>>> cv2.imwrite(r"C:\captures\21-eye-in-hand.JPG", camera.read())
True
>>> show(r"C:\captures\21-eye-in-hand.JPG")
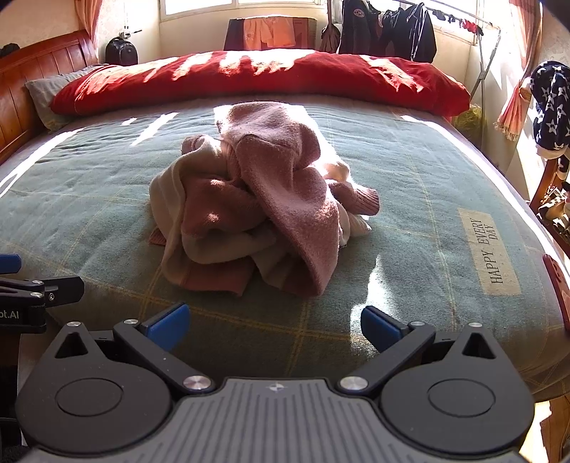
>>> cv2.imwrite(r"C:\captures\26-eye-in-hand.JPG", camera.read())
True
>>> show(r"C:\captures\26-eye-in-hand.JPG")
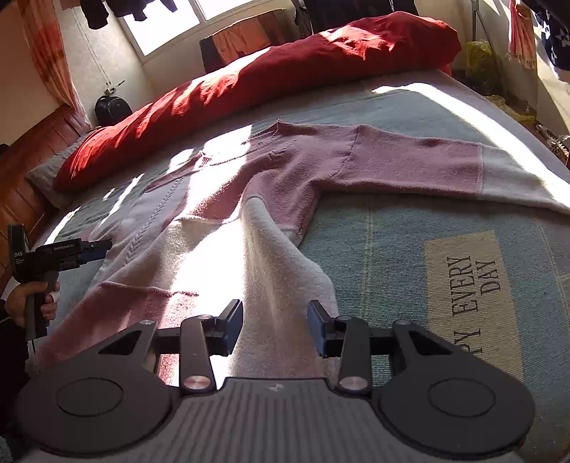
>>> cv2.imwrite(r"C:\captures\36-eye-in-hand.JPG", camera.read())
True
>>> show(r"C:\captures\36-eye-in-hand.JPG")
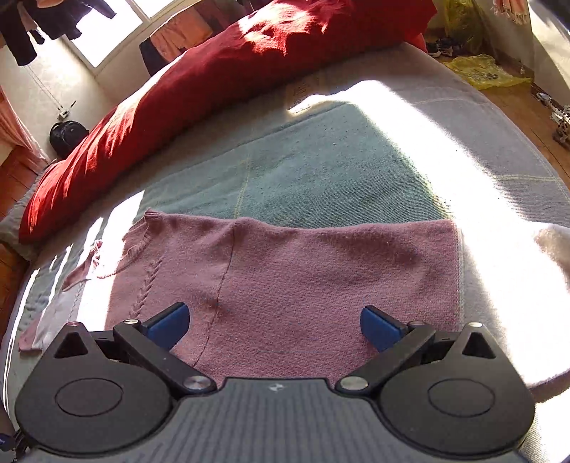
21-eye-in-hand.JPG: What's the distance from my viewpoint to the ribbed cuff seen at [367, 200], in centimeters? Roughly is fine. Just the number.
30
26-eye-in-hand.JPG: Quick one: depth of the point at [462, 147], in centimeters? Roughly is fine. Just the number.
27
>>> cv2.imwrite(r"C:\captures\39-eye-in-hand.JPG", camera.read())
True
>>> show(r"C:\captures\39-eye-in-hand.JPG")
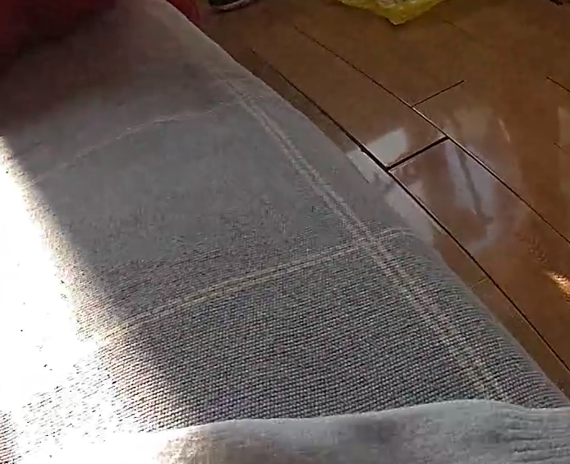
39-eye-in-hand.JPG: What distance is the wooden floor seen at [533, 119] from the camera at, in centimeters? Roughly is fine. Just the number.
104
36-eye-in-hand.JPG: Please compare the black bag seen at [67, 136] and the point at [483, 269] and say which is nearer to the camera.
point at [483, 269]
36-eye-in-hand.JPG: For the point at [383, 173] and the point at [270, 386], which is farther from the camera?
point at [383, 173]
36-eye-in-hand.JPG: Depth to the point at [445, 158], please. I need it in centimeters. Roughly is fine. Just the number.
19
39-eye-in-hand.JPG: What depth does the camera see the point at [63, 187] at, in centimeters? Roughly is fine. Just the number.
30
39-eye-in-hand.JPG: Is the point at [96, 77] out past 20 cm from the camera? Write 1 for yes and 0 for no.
1
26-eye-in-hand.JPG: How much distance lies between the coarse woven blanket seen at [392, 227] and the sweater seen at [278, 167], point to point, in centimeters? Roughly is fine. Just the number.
19
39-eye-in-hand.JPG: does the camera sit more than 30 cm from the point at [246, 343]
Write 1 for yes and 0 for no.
0
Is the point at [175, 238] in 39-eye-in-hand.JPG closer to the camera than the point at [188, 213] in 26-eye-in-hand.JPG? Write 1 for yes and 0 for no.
1
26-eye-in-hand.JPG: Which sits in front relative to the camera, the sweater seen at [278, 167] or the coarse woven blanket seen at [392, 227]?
coarse woven blanket
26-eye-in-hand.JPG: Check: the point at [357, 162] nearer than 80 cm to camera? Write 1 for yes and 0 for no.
1
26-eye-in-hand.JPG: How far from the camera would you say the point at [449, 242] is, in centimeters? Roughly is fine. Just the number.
20
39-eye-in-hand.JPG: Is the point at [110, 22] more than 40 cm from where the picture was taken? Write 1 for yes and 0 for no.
1
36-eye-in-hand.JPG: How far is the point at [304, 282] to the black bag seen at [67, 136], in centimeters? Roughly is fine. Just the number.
217
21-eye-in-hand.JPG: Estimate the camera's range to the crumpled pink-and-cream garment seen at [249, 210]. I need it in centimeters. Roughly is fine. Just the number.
22
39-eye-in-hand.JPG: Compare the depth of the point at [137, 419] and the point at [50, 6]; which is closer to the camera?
point at [137, 419]
